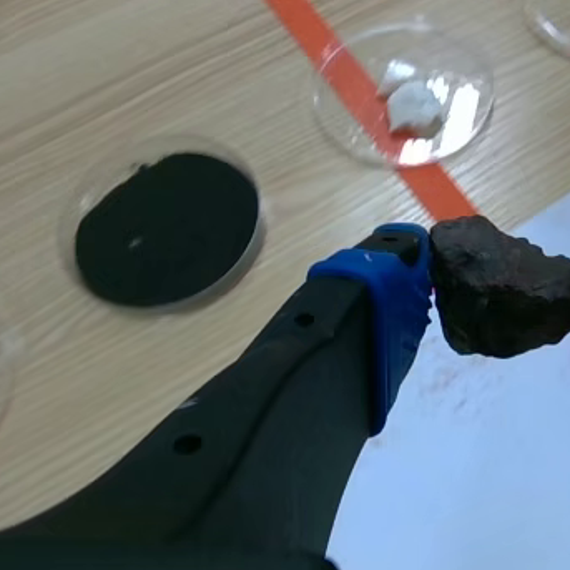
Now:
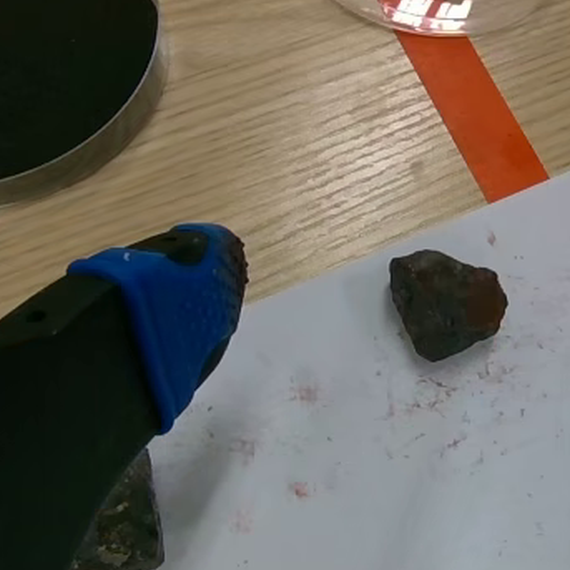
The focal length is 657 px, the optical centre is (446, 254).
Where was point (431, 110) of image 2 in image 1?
[421, 211]
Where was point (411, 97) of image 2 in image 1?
[408, 205]
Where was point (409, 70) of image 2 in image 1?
[404, 190]
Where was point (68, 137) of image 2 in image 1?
[221, 267]
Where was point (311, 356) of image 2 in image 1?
hidden
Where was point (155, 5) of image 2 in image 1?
[253, 183]
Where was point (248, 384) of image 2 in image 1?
hidden
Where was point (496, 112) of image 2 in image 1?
[461, 204]
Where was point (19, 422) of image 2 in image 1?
on the gripper
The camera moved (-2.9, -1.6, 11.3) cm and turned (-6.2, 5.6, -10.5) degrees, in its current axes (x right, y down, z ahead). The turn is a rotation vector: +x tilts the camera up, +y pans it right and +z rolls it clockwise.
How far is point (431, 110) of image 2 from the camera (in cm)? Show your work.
Same point in image 1: (421, 211)
Lens distortion: small
Corrected for the turn = (421, 211) rotated by (6.2, -5.6, 10.5) degrees = (371, 129)
Parallax in x = 371 − 431 = -60 px
Pixels from centre = 371 − 446 = -75 px
Depth = (focal length × move right − pixels from centre × move ahead) ÷ parallax = (657 × (-2.9) − (-75) × 11.3) ÷ (-60) = (-1905.3 − (-847.5)) ÷ (-60) = -1057.8 ÷ (-60) = 17.6 cm
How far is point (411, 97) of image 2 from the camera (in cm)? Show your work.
Same point in image 1: (408, 205)
Lens distortion: small
Corrected for the turn = (408, 205) rotated by (6.2, -5.6, 10.5) degrees = (359, 120)
Parallax in x = 359 − 411 = -52 px
Pixels from centre = 359 − 446 = -87 px
Depth = (focal length × move right − pixels from centre × move ahead) ÷ parallax = (657 × (-2.9) − (-87) × 11.3) ÷ (-52) = (-1905.3 − (-983.1)) ÷ (-52) = -922.2 ÷ (-52) = 17.7 cm
